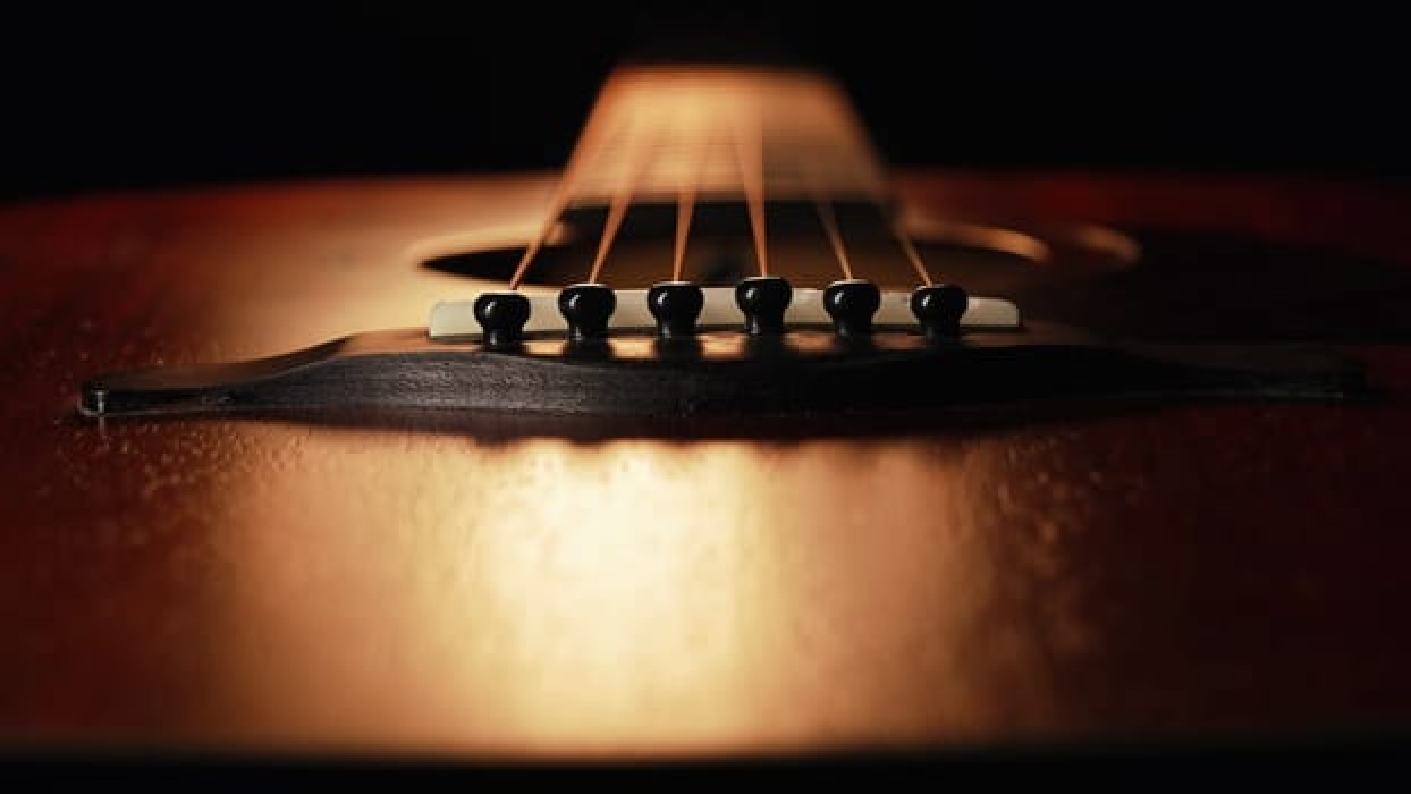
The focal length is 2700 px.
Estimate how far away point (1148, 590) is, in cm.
26.5
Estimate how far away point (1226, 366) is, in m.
0.326
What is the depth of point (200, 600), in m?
0.265
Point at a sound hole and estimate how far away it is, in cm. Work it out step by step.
Position in the image: (797, 250)
Endpoints: (423, 264), (1130, 250)
Apparent size = √((1130 - 423)² + (264 - 250)²) = 707 px
True size ≈ 12.0 cm
Distance from the camera = focal length × true size / apparent size = 2700 × 12.0 / 707 = 45.8 cm
